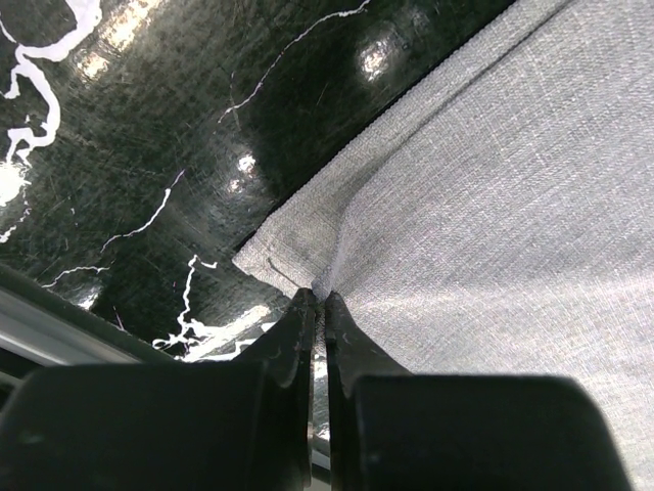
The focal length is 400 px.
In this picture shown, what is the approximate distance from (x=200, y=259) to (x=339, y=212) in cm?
6.2

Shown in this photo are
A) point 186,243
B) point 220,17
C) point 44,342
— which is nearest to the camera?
point 220,17

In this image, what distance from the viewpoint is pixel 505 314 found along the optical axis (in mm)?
199

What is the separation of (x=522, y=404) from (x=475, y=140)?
0.124m

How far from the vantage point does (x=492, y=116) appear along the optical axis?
13.4cm

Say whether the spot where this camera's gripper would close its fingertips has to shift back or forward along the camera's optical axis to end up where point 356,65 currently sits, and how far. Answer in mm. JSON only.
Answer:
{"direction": "back", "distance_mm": 28}

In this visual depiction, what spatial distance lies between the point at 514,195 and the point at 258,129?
10.1 cm

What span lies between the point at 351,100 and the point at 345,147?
0.053 feet

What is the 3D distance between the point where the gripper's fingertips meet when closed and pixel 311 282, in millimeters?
20

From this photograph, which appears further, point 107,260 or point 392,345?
point 392,345

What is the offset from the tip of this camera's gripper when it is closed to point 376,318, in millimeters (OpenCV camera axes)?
(25, 14, 43)

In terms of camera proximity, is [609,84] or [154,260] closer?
[609,84]

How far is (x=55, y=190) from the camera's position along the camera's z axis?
0.468 feet

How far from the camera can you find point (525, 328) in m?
0.207

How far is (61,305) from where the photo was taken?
179mm

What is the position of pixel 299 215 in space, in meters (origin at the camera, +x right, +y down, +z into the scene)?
(-0.011, -0.013, 0.155)

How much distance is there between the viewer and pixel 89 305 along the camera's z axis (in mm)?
180

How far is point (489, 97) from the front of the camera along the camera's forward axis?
5.12 inches

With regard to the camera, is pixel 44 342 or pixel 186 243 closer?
pixel 186 243

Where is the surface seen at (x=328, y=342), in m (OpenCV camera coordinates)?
(0.000, 0.022, 0.095)

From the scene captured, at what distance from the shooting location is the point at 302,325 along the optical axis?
0.104 metres

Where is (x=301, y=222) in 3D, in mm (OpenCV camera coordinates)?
(-10, -11, 157)

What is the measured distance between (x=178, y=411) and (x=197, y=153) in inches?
4.71

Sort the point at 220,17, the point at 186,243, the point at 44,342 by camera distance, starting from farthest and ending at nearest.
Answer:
the point at 44,342, the point at 186,243, the point at 220,17

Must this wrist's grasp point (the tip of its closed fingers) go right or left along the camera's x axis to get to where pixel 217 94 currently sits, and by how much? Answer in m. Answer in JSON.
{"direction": "left", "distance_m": 0.033}

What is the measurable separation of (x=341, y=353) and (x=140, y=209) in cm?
10.4

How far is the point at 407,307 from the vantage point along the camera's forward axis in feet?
0.617
